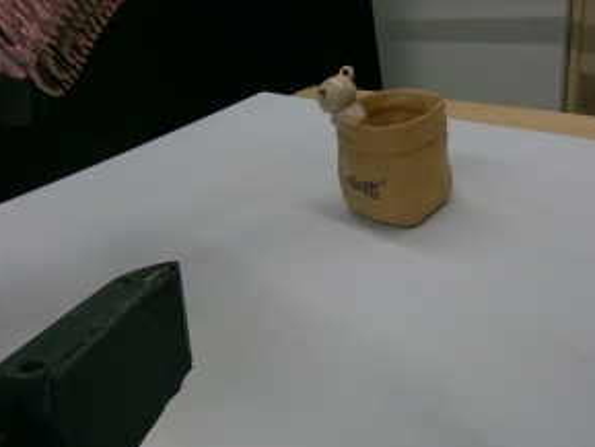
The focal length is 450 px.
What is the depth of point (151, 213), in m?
0.420
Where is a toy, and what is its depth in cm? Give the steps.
Position in the image: (338, 89)
Edge pixels: (333, 76), (346, 122)
Size in pixels = √((346 - 333)² + (122 - 76)²) = 48 px
Physical size ≈ 3.0 cm
Distance = focal length × physical size / size in pixels = 450 × 3.0 / 48 = 28.1 cm
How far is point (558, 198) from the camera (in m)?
0.315
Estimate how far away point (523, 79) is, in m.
1.472
